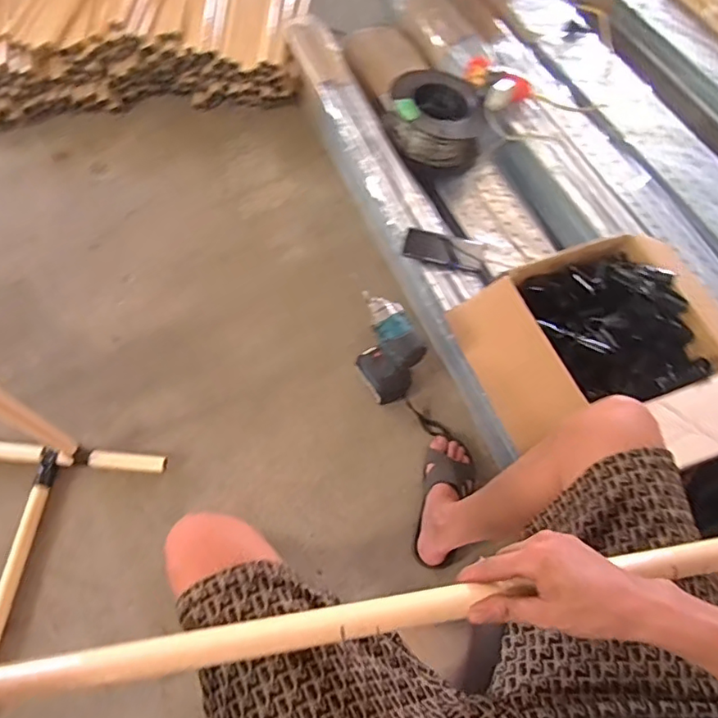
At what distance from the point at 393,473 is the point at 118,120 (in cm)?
117.6

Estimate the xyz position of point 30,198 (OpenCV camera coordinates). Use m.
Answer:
(-0.783, -0.379, 1.295)

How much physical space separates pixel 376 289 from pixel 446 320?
0.720 feet

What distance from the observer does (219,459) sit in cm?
106.9

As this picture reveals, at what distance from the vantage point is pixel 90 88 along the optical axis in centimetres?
145.1

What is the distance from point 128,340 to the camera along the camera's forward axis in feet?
3.82

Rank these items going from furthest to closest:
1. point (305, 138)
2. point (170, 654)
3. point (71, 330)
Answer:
1. point (305, 138)
2. point (71, 330)
3. point (170, 654)

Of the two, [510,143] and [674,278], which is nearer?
[674,278]

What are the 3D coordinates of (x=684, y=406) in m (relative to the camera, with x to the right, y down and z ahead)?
(0.523, 0.077, 0.879)

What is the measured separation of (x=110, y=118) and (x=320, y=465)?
1100 mm

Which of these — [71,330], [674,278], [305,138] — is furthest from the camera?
[305,138]

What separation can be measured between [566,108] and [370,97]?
1.650ft

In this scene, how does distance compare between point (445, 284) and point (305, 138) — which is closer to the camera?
point (445, 284)

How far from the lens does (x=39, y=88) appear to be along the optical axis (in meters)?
1.42

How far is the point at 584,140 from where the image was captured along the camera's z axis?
4.455 feet

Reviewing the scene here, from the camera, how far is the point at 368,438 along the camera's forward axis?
1085 mm

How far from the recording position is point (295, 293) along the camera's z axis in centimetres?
123.4

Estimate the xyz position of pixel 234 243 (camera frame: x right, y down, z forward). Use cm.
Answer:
(-30.1, -27.6, 130.7)

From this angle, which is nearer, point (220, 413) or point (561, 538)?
point (561, 538)

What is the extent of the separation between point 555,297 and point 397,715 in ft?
2.60

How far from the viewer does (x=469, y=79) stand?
4.272 feet

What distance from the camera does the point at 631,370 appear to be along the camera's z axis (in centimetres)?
94.2

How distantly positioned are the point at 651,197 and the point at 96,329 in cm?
129.5
